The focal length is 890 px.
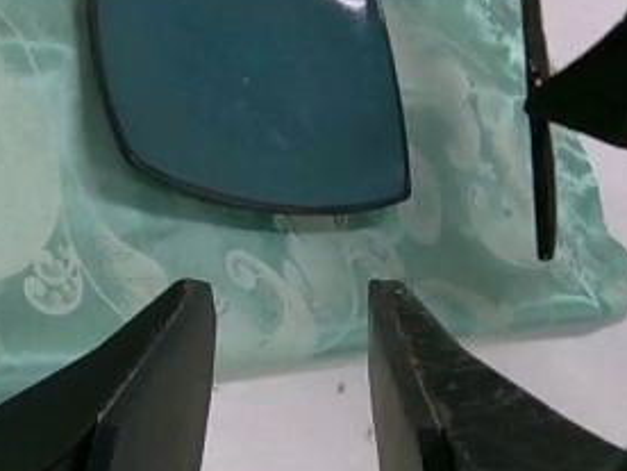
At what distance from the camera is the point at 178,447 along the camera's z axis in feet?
0.389

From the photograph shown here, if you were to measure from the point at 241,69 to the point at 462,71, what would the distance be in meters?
0.176

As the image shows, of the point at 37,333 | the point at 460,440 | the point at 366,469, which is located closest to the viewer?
the point at 460,440

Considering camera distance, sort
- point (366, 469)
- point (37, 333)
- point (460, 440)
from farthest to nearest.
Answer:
point (366, 469)
point (37, 333)
point (460, 440)

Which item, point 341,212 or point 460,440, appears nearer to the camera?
point 460,440

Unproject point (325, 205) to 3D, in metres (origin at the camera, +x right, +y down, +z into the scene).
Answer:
(0.006, -0.015, 0.453)

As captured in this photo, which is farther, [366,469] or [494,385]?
[366,469]

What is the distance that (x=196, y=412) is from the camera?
5.34 inches

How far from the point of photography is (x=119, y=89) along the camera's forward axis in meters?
0.403

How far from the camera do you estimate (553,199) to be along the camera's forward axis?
0.497 m

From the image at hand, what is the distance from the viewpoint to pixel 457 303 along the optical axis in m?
0.490

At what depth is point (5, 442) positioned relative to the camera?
0.263ft

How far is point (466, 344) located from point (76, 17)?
0.272 metres

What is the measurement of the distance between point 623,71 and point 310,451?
0.239 metres

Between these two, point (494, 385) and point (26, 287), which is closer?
point (494, 385)

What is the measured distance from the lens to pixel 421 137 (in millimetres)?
530

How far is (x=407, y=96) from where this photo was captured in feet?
1.743

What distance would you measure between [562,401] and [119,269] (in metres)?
0.289

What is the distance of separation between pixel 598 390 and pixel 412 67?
0.232 metres

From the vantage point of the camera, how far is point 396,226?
494 mm

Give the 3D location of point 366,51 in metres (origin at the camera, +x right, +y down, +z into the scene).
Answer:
(0.031, -0.106, 0.508)

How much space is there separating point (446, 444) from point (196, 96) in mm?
367

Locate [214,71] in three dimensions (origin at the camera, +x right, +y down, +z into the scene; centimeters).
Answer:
(-4.9, -8.2, 44.2)
